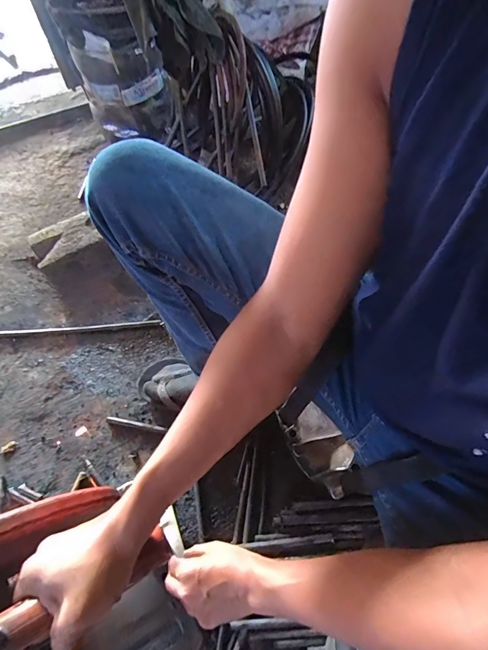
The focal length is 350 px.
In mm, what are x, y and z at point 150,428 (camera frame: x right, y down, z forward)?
(-184, 204, 689)

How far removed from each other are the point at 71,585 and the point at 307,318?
28.7cm

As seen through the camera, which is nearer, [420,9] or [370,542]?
[420,9]

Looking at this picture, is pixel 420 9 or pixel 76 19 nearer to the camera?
pixel 420 9

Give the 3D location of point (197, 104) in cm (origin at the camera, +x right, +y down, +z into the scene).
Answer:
(-12.1, -57.5, 91.5)

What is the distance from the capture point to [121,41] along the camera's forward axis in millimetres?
843

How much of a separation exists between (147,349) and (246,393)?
501 millimetres

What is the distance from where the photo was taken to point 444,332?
0.218 metres

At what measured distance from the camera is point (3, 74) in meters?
1.607

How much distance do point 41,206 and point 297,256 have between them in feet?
3.300

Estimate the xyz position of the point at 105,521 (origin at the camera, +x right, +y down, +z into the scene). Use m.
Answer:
(-0.122, 0.174, 0.311)

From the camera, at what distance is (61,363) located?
76.1 centimetres

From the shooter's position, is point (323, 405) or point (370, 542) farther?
point (370, 542)

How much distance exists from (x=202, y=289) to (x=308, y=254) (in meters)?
0.167

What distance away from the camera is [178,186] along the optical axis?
360 mm

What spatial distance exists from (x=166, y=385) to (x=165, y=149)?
43.7 centimetres

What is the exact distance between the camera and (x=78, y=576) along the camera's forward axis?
28.1 cm

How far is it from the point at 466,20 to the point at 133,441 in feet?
2.334

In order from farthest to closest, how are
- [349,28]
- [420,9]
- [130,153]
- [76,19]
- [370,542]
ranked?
[76,19] > [370,542] > [130,153] > [349,28] > [420,9]

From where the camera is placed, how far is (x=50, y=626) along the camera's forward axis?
0.922ft

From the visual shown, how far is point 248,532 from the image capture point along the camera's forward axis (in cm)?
59.6

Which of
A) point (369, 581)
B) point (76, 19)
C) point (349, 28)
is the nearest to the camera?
point (349, 28)

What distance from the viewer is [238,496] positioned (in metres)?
0.640
